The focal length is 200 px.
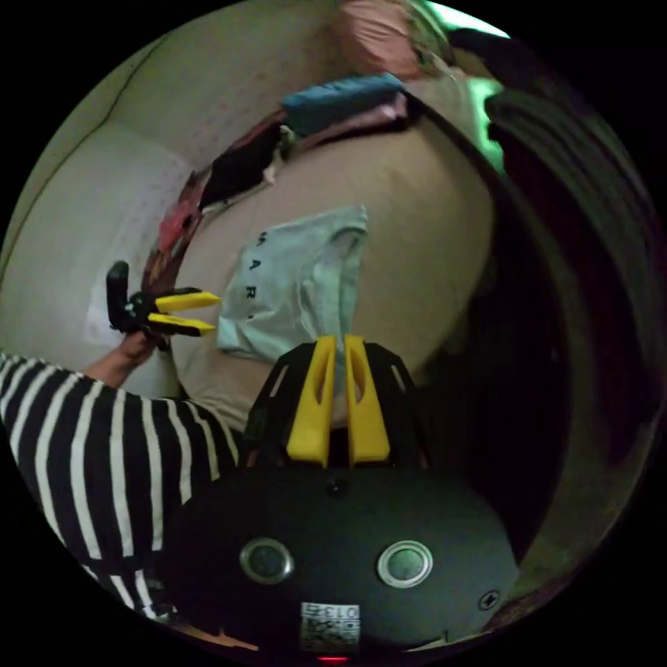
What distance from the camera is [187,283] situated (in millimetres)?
543

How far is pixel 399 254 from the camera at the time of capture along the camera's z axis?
220mm

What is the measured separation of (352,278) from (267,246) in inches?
6.32

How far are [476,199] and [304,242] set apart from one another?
0.845 feet

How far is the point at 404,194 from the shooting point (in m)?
0.228

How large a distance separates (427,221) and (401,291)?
0.347 feet

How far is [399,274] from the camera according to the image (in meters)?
0.218

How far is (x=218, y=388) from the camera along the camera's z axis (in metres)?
0.347

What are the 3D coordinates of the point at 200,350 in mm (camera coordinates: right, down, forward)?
(-324, 24, 403)

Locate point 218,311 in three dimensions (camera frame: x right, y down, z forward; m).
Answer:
(-0.260, -0.064, 0.385)

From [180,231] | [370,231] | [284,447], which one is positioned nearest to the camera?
[284,447]

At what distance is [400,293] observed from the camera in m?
0.214

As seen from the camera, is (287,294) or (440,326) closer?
(440,326)

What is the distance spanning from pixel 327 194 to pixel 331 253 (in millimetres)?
143

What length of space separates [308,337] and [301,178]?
0.368 m

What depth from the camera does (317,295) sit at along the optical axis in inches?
9.58

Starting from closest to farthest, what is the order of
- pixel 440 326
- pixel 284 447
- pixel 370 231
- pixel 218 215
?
pixel 284 447 → pixel 440 326 → pixel 370 231 → pixel 218 215

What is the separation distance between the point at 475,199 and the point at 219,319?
45.5 centimetres

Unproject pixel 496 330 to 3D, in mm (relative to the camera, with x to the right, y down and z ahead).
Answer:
(169, -11, 165)

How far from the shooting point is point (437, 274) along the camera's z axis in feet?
0.648

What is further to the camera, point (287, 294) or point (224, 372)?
point (224, 372)

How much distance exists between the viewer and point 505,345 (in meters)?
0.159

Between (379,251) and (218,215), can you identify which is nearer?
(379,251)
